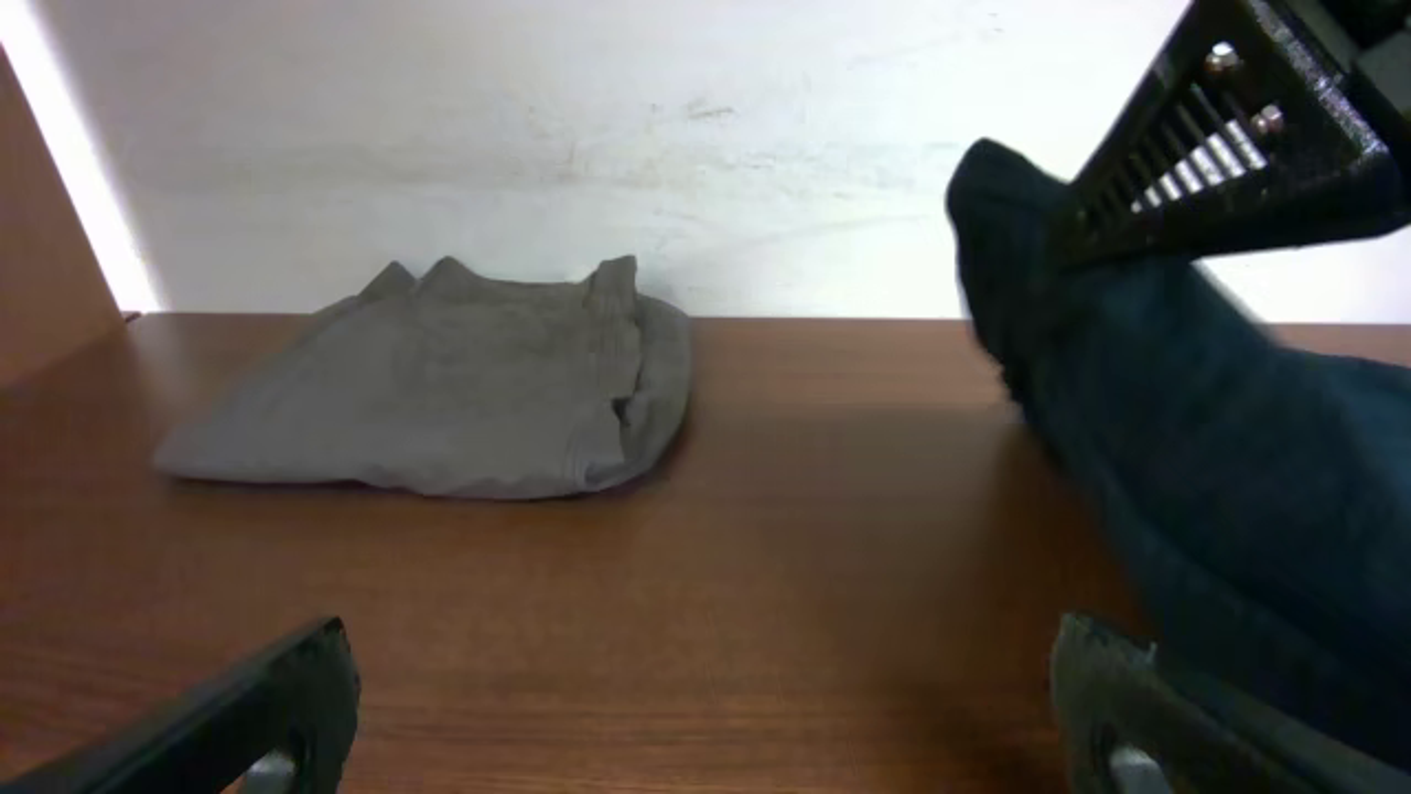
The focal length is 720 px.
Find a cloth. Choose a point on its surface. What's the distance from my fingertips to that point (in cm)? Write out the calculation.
Where the fingertips would meet: at (702, 651), depth ≈ 9.5 cm
Cloth: at (477, 387), depth ≈ 46.8 cm
Forward = object depth - fingertip depth = 46.8 - 9.5 = 37.3 cm
Right of the fingertips ≈ -15.1 cm
Down from the fingertips ≈ -4.1 cm
Straight-line distance = sqrt(forward^2 + right^2 + down^2) = sqrt(37.3^2 + (-15.1)^2 + (-4.1)^2) = 40.4 cm
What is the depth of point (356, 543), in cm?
37.1
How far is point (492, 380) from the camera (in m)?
0.47
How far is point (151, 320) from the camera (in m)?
0.63
